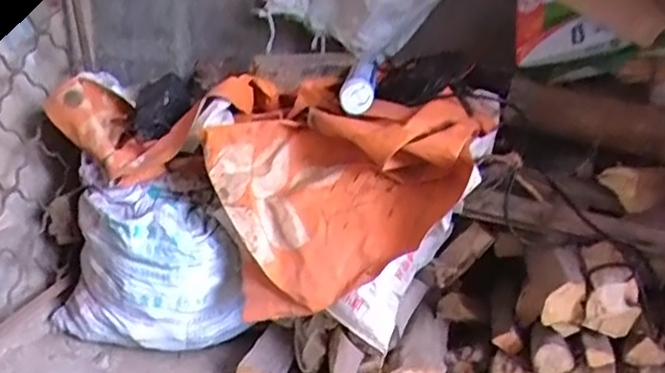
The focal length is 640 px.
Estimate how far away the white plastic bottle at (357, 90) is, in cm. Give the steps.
Edge pixels: (373, 60), (346, 113)
Actual size ≈ 11.8 cm
Apparent size = √((373 − 346)² + (113 − 60)²) = 59 px
Depth = focal length × actual size ÷ apparent size = 640 × 11.8 ÷ 59 = 128.0 cm
